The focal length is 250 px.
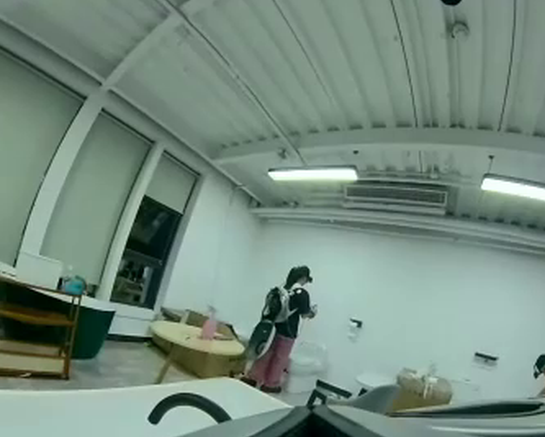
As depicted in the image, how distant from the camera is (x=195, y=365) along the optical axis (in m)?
2.35

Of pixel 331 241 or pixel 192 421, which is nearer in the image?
pixel 192 421

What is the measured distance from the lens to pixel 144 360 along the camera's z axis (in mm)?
2320

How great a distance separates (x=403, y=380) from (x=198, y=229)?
3.34m

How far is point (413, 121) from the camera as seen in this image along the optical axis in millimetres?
2058

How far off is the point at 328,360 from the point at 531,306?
2870 mm

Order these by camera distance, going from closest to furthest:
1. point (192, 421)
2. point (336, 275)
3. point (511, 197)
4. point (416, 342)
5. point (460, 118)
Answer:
point (192, 421)
point (460, 118)
point (511, 197)
point (416, 342)
point (336, 275)

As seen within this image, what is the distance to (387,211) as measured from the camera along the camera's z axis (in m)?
3.10

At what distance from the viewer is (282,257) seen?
414.9cm

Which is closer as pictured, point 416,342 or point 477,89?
point 477,89

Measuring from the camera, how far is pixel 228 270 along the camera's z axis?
13.515ft

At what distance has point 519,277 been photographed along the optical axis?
2206 mm

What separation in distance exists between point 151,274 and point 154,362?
1.28 m

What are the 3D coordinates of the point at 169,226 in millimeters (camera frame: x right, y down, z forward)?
(-1474, 74, 3528)

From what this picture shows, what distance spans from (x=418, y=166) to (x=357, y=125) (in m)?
0.82

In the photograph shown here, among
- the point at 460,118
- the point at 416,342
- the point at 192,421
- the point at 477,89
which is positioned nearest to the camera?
the point at 192,421

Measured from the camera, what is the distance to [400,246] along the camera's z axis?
10.597ft

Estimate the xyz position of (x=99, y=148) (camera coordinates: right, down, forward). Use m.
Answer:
(-1.987, -0.902, 2.705)

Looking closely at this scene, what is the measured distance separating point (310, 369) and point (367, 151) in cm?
264.3

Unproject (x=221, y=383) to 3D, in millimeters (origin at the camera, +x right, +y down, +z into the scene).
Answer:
(-294, 846, 1099)

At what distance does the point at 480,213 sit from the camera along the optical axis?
2704 mm

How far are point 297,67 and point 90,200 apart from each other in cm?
252.3

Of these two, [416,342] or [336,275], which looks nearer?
[416,342]
